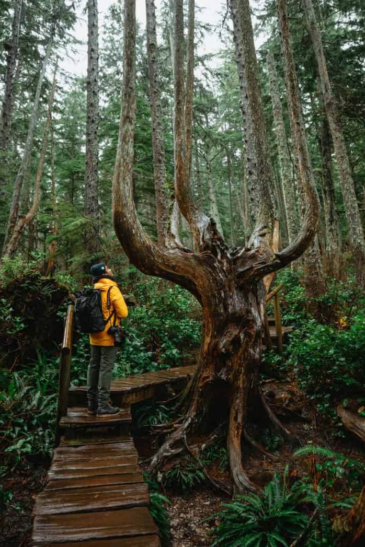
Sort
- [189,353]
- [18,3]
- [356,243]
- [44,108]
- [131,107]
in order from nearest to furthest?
1. [131,107]
2. [189,353]
3. [356,243]
4. [18,3]
5. [44,108]

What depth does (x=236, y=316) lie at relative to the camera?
5.60m

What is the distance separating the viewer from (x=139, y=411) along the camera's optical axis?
271 inches

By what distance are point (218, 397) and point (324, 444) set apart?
1.75m

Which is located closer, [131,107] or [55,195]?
[131,107]

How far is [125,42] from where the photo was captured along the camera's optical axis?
5069 mm

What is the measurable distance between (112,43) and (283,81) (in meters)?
12.8

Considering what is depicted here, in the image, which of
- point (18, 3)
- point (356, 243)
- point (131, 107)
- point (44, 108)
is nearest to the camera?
point (131, 107)

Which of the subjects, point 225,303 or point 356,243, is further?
point 356,243

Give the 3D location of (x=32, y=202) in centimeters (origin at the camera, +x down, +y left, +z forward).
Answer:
(-465, 963, 2169)

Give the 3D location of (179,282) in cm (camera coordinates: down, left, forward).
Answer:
(10, 4, 562)

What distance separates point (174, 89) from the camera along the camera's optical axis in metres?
6.33

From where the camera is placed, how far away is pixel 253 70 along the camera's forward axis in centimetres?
745

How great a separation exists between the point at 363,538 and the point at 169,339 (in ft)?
20.9

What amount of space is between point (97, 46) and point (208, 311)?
11679 millimetres

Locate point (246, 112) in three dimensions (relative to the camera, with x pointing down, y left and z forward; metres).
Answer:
(-5.42, -2.12, 10.75)

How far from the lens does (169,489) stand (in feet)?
17.0

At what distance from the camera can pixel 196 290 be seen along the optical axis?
18.5 ft

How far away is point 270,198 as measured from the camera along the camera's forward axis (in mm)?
7342

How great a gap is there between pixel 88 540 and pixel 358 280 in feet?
36.4

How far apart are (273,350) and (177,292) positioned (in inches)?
147

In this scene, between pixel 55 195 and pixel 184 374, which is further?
pixel 55 195

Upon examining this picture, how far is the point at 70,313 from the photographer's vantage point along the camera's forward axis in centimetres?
614
